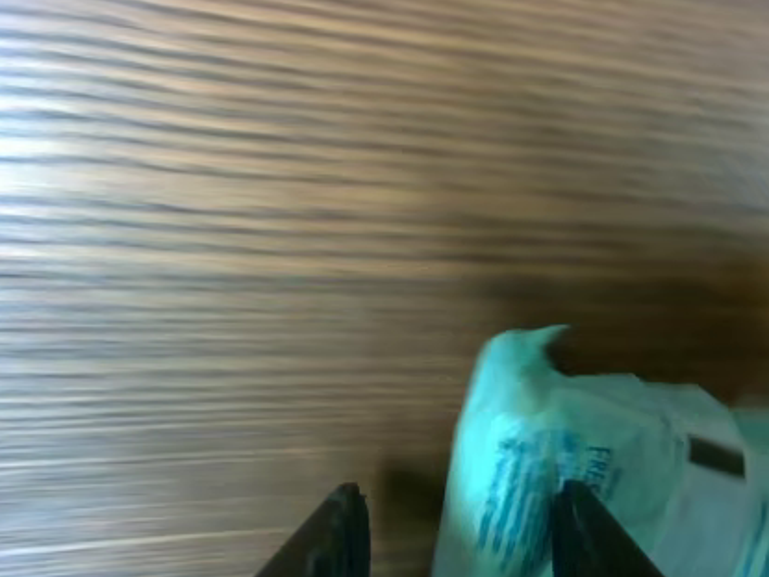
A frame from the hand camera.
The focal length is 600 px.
### Measure the sideways offset of the teal packet located at (718, 483) from the jaws. I need it in inches. A rough figure will do. Tell me briefly.
2 in right, more or less.

